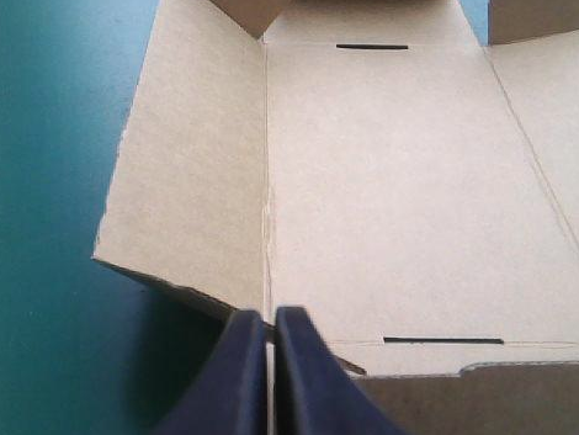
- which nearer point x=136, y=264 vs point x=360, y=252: point x=136, y=264
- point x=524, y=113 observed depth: 45.6 centimetres
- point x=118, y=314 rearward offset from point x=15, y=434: 4.5 centimetres
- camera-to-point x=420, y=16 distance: 55.0 centimetres
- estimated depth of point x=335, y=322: 32.2 centimetres
